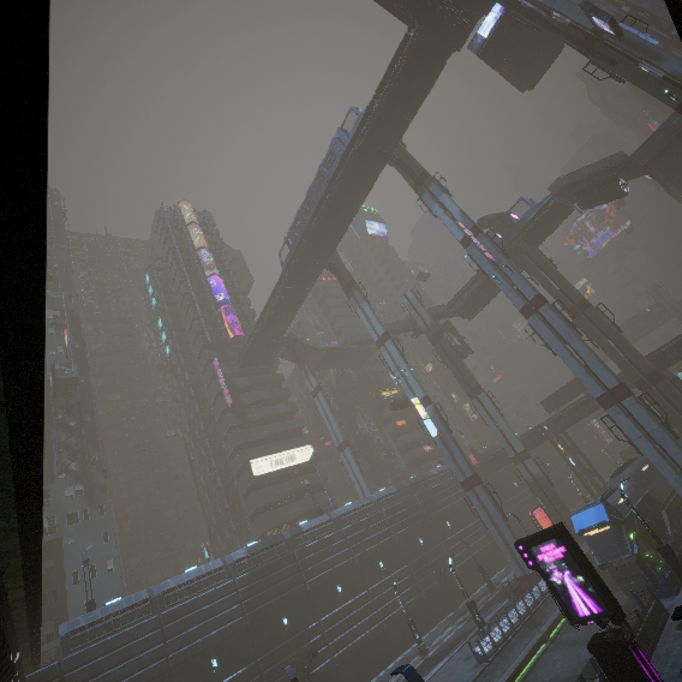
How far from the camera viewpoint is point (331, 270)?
50.6 m

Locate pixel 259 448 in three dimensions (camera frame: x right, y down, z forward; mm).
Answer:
(-11586, 15442, 55185)

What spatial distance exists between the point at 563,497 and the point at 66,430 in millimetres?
73888

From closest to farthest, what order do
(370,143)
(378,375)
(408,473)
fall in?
(370,143), (408,473), (378,375)

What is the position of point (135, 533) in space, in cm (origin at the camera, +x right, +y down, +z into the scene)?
(-3386, 3176, 6359)

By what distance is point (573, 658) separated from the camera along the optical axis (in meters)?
21.3

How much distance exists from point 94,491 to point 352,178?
151 ft

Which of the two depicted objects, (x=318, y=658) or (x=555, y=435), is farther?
(x=555, y=435)

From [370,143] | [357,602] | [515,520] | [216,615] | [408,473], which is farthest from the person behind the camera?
[408,473]

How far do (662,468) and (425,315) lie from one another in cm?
3226

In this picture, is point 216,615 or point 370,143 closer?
point 216,615

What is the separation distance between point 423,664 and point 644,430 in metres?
24.4

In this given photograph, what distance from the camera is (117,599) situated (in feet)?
98.7

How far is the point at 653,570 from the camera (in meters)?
20.8

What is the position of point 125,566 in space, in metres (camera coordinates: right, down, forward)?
(-34.26, 35.87, 61.48)

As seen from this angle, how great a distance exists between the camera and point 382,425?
71464 millimetres

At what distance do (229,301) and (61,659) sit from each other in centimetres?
5125

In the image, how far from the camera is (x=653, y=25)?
41004 mm

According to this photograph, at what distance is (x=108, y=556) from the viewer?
41345 mm

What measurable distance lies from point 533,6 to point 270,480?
57.9m

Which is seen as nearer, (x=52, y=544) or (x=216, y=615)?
(x=216, y=615)

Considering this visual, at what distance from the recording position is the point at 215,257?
78037 millimetres

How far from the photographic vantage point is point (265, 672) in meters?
29.8
